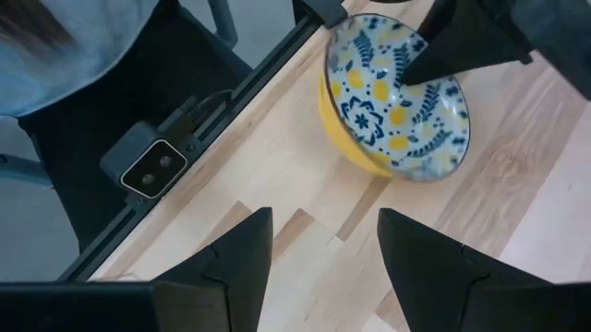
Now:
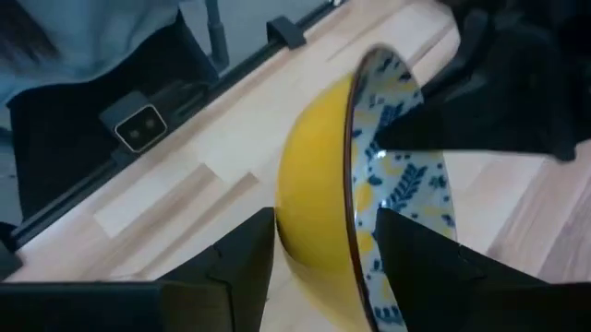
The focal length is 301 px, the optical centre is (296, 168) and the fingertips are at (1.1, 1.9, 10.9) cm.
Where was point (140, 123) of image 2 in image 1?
[153, 163]
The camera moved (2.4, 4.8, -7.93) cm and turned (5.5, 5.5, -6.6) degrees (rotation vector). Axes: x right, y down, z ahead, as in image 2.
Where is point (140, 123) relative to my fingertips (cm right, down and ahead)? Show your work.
In image 1: (153, 163)
Lens distortion: small
Corrected for the turn = (153, 163) rotated by (-5.5, -5.5, 6.6) degrees = (116, 173)
Disparity in y = 173 - 123 = 50 px
Pixels from centre = 173 - 168 = 5 px
Depth = (focal length × move down - pixels from centre × move ahead) / disparity = (301 × 4.8 - 5 × (-7.93)) / 50 = (1444.8 - (-39.65)) / 50 = 1484.45 / 50 = 29.7 cm
Right of the camera = (x - centre x) × depth / focal length = (140 - 296) × 29.7 / 301 = -15.4 cm
Down from the camera = (y - centre y) × depth / focal length = (123 - 168) × 29.7 / 301 = -4.4 cm
Offset = (right, down, depth) - fingertips = (-15.4, -4.4, 29.7) - (1.1, 1.9, 10.9) = (-16.5, -6.3, 18.8) cm
Between the fingers? no
